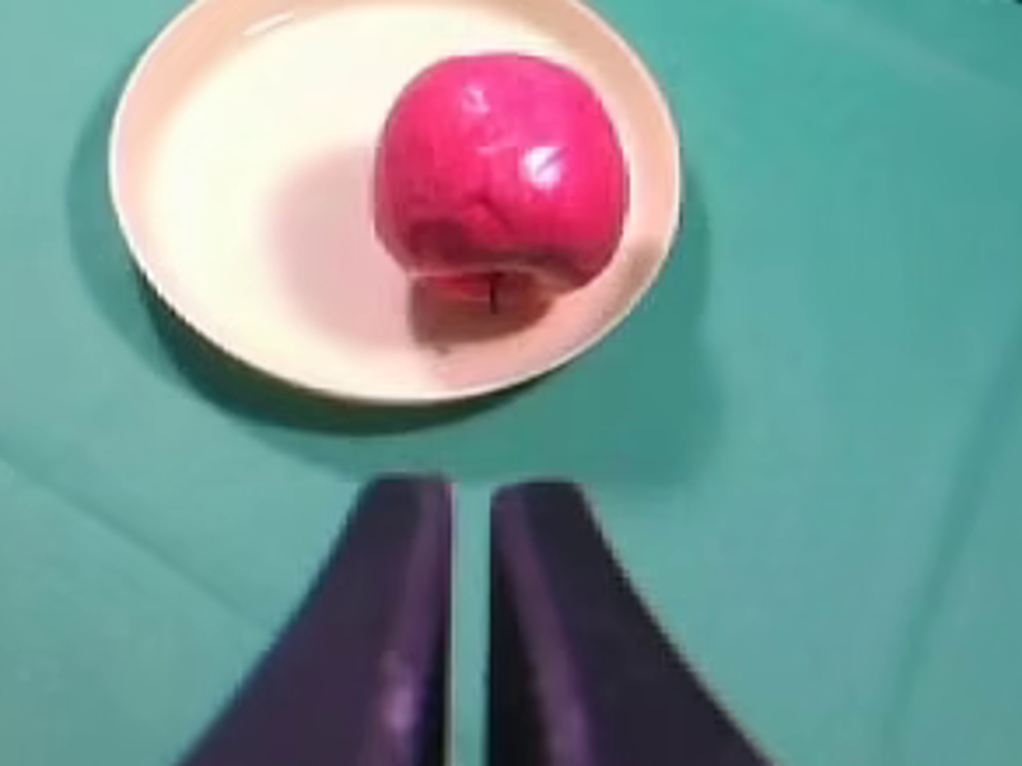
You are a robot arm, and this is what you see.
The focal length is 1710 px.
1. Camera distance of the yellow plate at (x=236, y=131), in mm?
From the lens, the yellow plate at (x=236, y=131) is about 566 millimetres away.
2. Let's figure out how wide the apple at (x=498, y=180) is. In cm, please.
The apple at (x=498, y=180) is approximately 7.3 centimetres in width.
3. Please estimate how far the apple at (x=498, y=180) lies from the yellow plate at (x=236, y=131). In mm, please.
The straight-line distance between the apple at (x=498, y=180) and the yellow plate at (x=236, y=131) is 124 millimetres.
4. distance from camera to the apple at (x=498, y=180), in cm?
The camera sees the apple at (x=498, y=180) at a depth of 47.6 centimetres.
